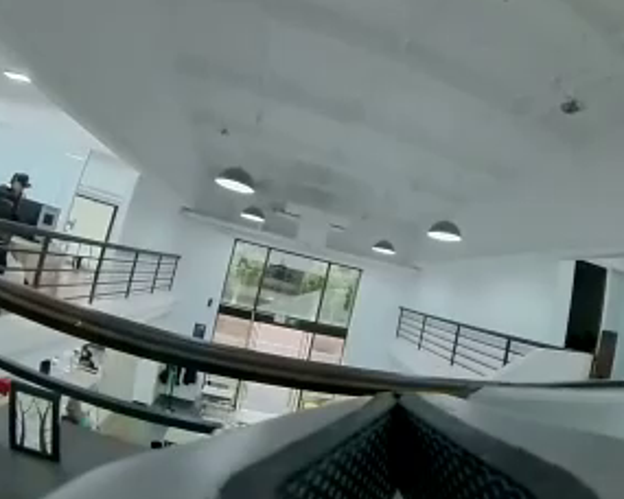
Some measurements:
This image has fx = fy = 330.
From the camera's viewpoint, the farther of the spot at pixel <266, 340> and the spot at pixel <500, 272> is the spot at pixel <266, 340>.
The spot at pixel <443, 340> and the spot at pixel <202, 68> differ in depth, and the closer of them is the spot at pixel <202, 68>.
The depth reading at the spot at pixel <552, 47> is 2.2 m.
